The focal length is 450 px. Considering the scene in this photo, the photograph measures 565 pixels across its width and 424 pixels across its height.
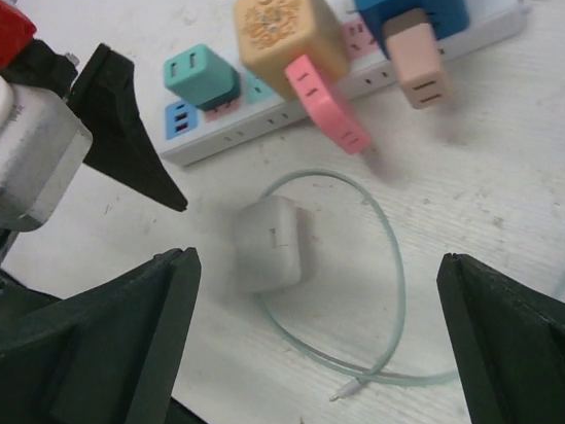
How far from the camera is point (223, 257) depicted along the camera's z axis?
0.368 m

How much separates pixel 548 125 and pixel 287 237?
0.606ft

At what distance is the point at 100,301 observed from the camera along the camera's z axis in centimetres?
9.9

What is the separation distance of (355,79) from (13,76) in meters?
0.223

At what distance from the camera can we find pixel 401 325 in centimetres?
28.3

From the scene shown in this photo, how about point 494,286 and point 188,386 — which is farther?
point 188,386

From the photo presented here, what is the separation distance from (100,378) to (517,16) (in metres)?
0.303

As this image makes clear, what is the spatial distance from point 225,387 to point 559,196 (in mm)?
265

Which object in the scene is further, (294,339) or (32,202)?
(294,339)

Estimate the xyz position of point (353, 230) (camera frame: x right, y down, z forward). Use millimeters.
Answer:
(51, 13, 315)

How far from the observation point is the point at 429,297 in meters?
0.277

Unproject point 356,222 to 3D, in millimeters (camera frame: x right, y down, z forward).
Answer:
(53, 8, 315)

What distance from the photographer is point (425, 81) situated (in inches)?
9.60

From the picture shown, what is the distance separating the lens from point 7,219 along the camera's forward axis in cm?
14.7

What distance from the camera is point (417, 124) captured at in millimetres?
309

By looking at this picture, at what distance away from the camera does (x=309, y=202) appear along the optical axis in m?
0.339

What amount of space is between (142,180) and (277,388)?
0.554ft

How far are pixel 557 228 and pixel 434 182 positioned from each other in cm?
8.0

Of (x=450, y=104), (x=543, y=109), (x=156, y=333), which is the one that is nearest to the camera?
(x=156, y=333)

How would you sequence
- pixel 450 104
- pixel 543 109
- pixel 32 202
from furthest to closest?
1. pixel 450 104
2. pixel 543 109
3. pixel 32 202

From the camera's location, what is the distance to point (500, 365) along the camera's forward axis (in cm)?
9.5

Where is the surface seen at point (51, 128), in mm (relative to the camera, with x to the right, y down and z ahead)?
(-72, -26, 147)

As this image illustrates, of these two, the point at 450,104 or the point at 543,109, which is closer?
the point at 543,109
